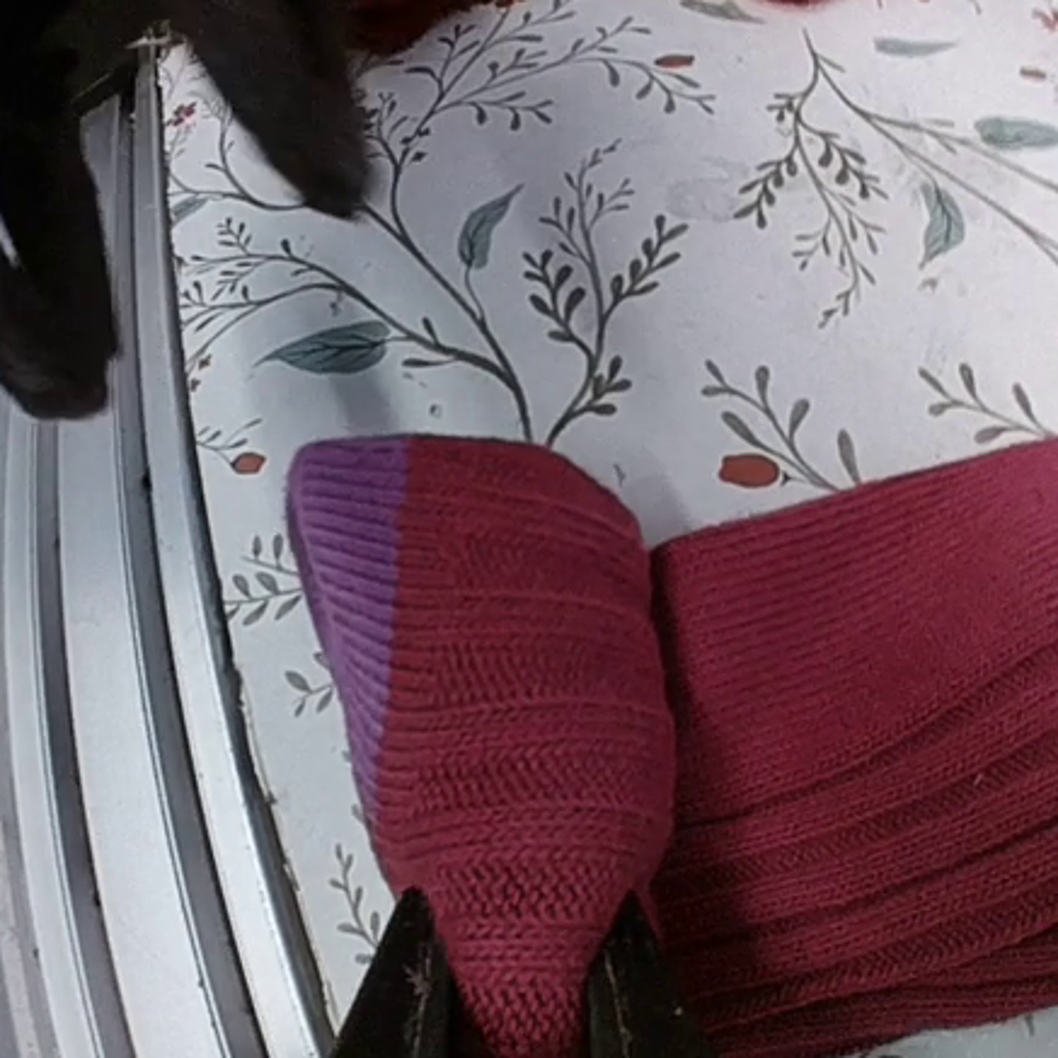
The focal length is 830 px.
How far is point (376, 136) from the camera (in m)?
0.220
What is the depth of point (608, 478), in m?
0.146
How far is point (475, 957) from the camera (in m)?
0.072
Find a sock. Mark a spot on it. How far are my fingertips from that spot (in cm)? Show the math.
Where the fingertips would meet: pixel (520, 920), depth ≈ 9.3 cm
Sock: pixel (475, 575), depth ≈ 9.0 cm
Forward = object depth - fingertip depth = 9.0 - 9.3 = -0.3 cm
Right of the fingertips ≈ -0.5 cm
Down from the fingertips ≈ -4.4 cm
Straight-line distance = √(forward² + right² + down²) = √((-0.3)² + (-0.5)² + (-4.4)²) = 4.4 cm
